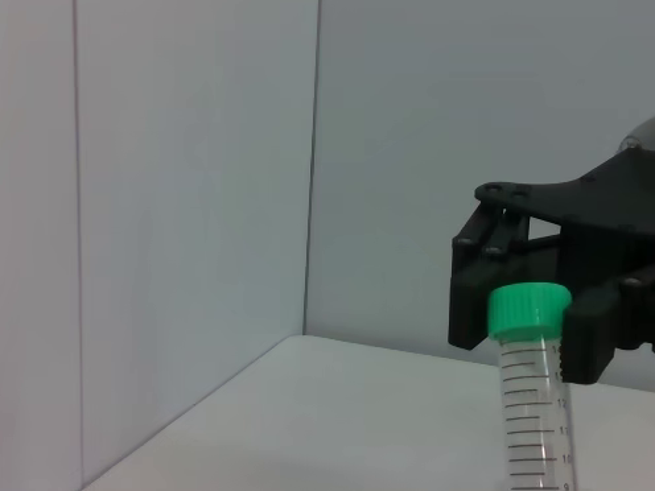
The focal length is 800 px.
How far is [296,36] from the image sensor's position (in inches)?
30.04

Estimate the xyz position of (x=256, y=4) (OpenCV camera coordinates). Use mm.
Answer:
(-58, -201, 679)

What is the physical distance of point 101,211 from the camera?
1.718 ft

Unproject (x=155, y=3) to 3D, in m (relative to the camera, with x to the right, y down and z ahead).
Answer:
(-0.114, -0.161, 0.544)

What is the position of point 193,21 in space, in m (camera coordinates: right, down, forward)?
(-0.097, -0.162, 0.592)

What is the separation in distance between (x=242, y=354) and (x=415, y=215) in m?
0.227

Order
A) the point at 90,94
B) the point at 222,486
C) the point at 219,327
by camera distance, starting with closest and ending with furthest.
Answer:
the point at 90,94, the point at 222,486, the point at 219,327

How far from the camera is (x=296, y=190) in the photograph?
818 mm

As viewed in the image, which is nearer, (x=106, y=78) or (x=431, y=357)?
(x=106, y=78)

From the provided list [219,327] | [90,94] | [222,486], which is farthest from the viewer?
[219,327]

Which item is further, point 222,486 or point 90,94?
point 222,486

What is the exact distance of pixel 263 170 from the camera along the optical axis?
74.0 cm

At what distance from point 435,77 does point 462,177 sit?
4.03 inches

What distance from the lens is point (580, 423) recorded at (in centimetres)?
70.4

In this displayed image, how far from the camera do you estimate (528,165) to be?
30.75 inches

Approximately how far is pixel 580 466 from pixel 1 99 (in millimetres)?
482

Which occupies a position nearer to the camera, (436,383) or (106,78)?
(106,78)

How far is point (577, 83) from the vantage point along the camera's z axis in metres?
0.751

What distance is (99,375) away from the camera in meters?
0.551

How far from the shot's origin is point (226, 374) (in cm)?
73.8

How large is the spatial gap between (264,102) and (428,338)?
0.309 m

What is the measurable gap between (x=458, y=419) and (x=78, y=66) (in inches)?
16.67

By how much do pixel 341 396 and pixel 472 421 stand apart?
0.392 feet
